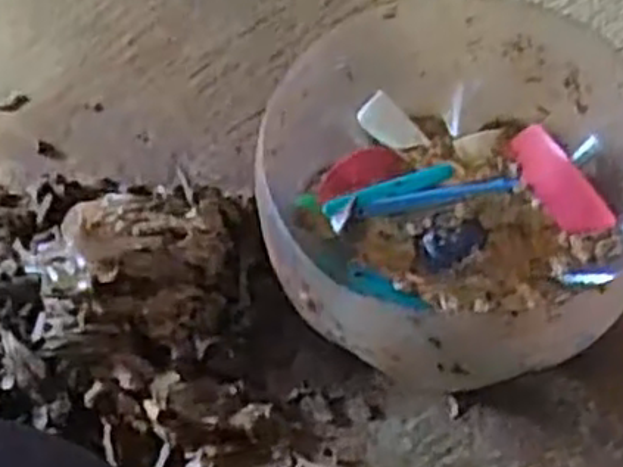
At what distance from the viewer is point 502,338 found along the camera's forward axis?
50.0cm

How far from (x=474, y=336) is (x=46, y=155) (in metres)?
0.38

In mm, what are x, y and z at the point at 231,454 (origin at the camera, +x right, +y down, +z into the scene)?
(-50, 139, 583)

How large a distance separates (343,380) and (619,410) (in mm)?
179

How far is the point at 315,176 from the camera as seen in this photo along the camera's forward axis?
667mm

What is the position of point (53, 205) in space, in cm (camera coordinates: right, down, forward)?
(-17.7, -1.9, 65.3)

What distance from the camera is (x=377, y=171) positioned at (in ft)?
2.21

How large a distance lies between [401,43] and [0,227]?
0.30m

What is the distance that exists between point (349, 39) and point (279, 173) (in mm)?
102

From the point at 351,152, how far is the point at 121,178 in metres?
0.17

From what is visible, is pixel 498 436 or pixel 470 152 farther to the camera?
pixel 470 152

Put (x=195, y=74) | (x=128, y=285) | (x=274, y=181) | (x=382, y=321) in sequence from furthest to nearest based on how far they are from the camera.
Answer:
(x=195, y=74)
(x=274, y=181)
(x=128, y=285)
(x=382, y=321)

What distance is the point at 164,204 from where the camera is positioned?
2.057 feet

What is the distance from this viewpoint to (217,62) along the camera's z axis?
29.72 inches

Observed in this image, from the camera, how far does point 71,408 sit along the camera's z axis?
59.4 cm

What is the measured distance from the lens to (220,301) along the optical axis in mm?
612

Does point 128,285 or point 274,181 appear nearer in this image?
point 128,285

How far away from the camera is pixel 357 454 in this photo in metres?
0.58

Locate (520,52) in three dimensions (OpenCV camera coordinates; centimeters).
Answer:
(14.5, -12.6, 64.8)

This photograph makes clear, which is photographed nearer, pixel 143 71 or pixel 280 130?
pixel 280 130

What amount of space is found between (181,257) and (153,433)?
0.11 meters

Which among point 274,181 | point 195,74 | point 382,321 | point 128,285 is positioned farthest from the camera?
point 195,74

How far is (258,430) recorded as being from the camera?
587 millimetres
